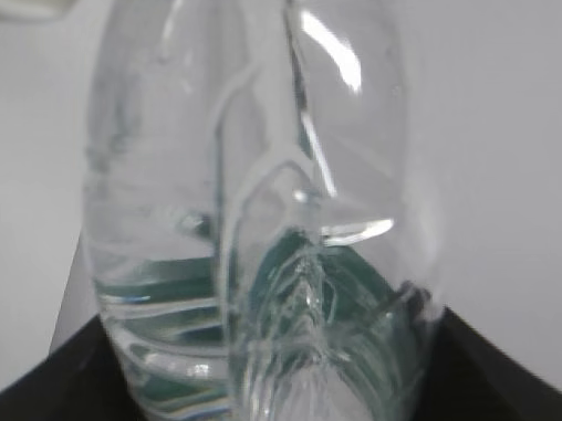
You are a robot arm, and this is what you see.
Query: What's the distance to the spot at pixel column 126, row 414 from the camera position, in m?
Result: 0.104 meters
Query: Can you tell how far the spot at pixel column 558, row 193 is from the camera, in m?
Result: 0.380 meters
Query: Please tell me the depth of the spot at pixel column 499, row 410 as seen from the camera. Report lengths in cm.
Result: 7.4 centimeters
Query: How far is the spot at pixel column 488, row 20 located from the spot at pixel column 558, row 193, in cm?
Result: 13.2 centimeters
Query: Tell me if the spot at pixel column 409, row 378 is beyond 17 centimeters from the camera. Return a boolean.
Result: False
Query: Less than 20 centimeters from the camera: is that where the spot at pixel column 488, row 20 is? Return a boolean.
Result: False
